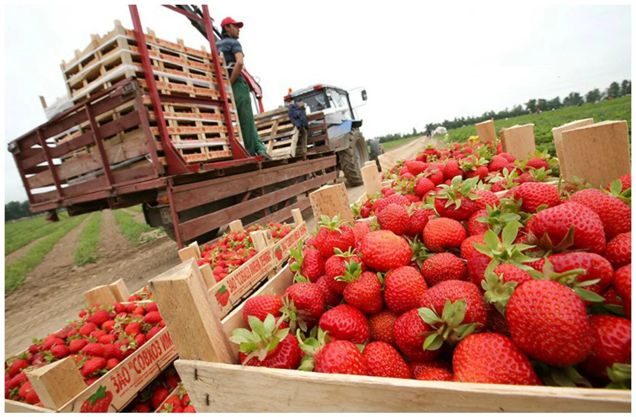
the strawberry seen at 542,317, width
[mm] Number only.
38
Along whichever side is longest, how long is the ripe red strawberry seen at 491,361 in mm? Number only.
45
How much distance lies between the strawberry seen at 542,317 and the ripe red strawberry seen at 491,361, point to point in mm? Number only.
34
Looking at this photo, what's the depth of the wooden crate seen at 318,389 in mm? Number only.
191
